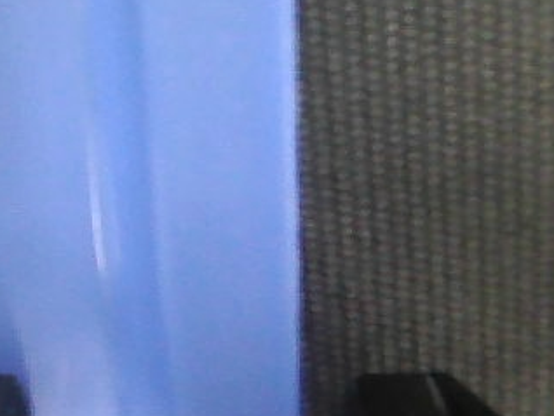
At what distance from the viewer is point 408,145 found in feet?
0.38

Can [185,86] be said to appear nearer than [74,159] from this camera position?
Yes

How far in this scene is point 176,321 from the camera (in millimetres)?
94

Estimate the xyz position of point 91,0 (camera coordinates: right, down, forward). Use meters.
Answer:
(-0.022, -0.025, 0.102)

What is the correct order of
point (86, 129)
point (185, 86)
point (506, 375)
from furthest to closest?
point (506, 375) → point (86, 129) → point (185, 86)

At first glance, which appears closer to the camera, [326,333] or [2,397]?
[2,397]

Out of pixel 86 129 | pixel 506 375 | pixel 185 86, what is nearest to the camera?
pixel 185 86

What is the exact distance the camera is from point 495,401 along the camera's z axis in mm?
129

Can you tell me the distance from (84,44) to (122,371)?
0.04 metres

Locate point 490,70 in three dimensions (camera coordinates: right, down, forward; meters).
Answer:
(0.027, -0.018, 0.114)

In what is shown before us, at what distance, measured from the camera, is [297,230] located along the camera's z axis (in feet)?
0.39

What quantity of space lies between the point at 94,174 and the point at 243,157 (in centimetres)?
2.9

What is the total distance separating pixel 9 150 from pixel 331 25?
0.04 m

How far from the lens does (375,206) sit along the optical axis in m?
0.12

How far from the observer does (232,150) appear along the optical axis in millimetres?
88

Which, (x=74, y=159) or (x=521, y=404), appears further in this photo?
(x=521, y=404)

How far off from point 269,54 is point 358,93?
0.03 m

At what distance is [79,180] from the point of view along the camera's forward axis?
11.0cm

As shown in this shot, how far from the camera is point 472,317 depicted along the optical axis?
125mm

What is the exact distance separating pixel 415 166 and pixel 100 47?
44mm

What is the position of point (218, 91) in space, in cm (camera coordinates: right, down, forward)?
(-0.6, -1.2, 8.6)

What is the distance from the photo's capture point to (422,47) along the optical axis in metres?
0.11

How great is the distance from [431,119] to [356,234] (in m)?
0.02
